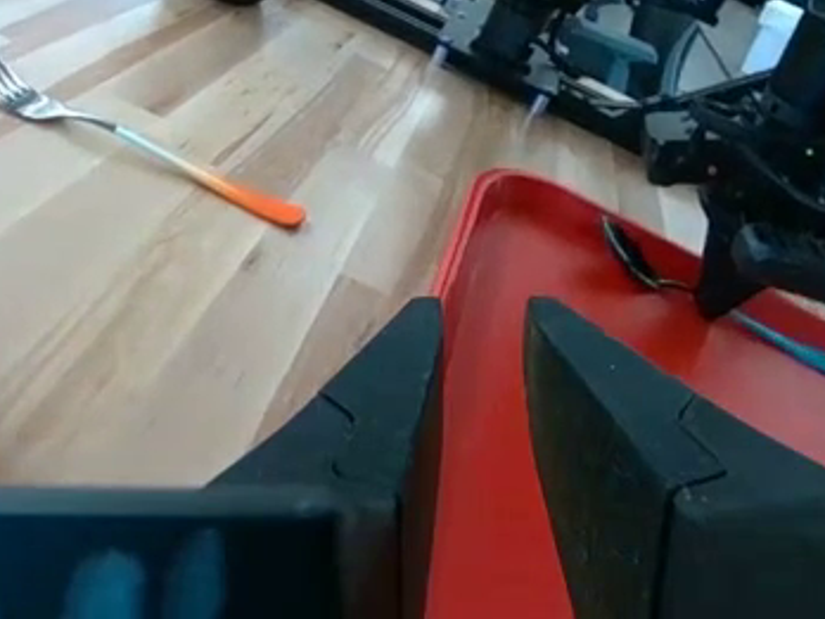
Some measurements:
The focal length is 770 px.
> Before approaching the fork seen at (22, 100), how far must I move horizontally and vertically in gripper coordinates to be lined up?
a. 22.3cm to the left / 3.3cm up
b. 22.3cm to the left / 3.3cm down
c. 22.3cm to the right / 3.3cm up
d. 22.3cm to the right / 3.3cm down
b
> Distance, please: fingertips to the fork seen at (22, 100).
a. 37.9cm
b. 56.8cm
a
